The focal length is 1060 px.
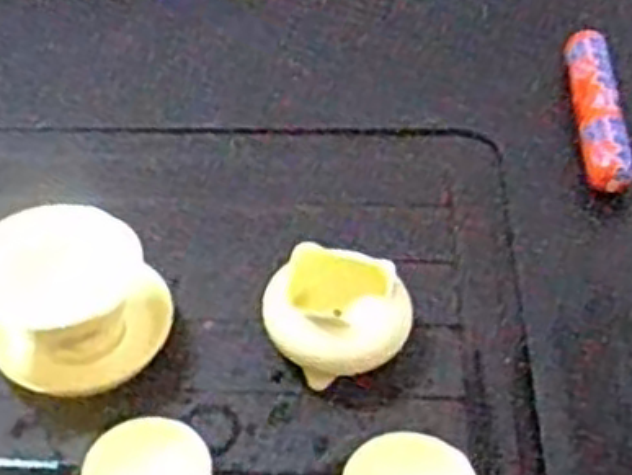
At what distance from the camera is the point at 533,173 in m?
0.711

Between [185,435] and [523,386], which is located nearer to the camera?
[185,435]

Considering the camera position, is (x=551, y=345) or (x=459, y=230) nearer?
(x=551, y=345)

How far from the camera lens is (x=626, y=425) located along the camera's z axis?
0.561m

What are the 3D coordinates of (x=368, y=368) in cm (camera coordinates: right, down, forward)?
(2.8, 7.0, 57.6)

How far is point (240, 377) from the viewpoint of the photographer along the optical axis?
0.586 meters

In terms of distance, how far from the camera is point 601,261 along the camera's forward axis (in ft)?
2.128

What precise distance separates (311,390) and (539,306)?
0.474 ft

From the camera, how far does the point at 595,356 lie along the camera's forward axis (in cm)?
59.3

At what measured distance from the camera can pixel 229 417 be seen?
56.7cm

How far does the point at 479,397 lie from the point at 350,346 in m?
0.074

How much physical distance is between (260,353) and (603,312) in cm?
19.5

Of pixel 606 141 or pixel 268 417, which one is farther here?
pixel 606 141

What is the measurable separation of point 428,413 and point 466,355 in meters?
0.046

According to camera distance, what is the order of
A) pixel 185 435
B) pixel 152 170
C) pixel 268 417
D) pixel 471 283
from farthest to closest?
pixel 152 170
pixel 471 283
pixel 268 417
pixel 185 435

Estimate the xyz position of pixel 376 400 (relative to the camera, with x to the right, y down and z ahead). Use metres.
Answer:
(0.032, 0.087, 0.577)

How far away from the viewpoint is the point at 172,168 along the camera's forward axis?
0.731m

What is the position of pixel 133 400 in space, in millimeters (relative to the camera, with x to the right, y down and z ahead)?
(-99, 89, 577)

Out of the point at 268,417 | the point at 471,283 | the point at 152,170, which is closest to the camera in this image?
the point at 268,417

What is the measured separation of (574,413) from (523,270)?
0.353 feet

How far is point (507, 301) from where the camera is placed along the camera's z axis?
0.628 meters

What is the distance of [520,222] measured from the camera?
676 mm

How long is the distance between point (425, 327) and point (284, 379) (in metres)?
0.089
